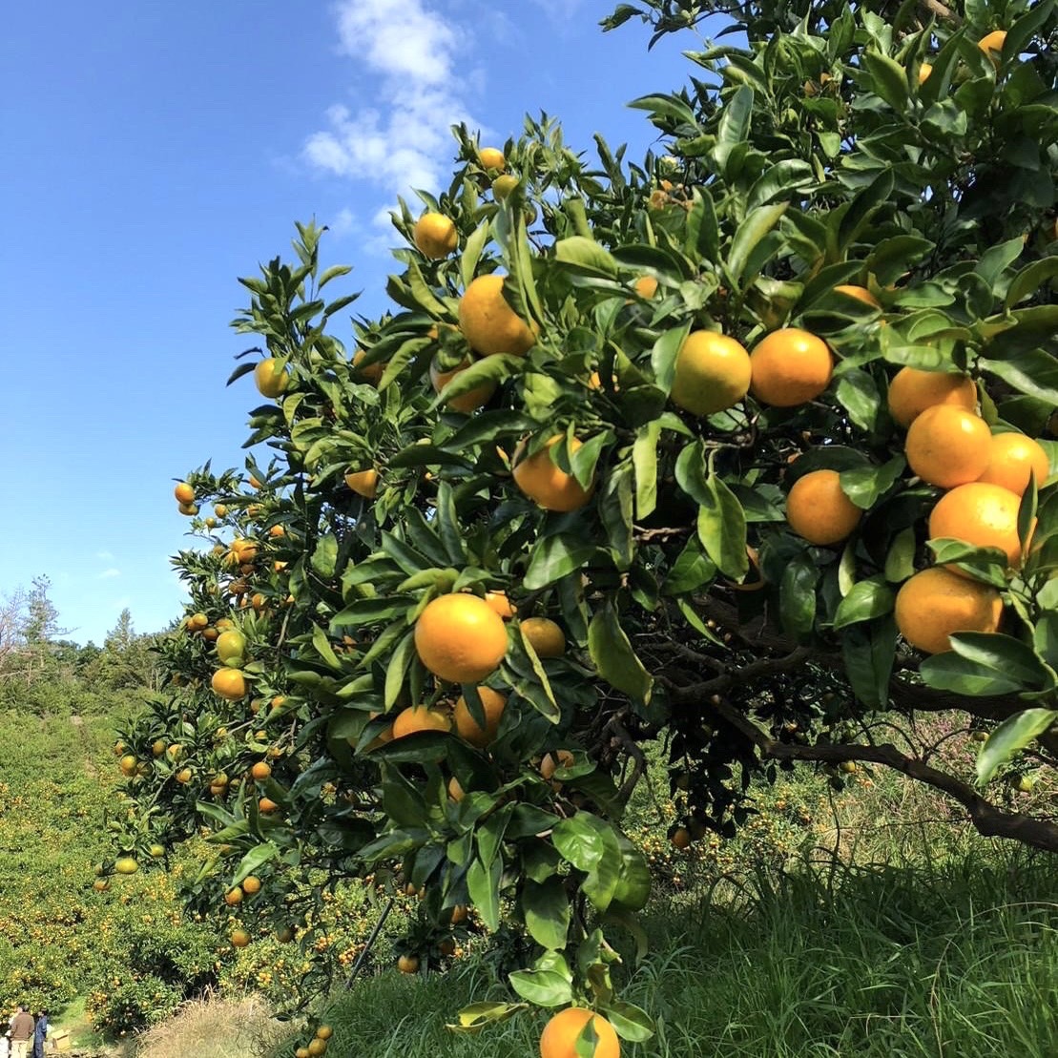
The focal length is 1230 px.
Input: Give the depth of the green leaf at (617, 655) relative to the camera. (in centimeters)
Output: 86.8cm
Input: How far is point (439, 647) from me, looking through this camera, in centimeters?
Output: 83.4cm
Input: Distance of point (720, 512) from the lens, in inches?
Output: 32.4in
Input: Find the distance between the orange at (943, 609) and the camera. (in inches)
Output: 30.9in
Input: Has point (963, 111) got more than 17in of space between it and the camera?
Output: yes
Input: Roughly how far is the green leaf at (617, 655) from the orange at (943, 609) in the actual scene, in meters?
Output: 0.223m
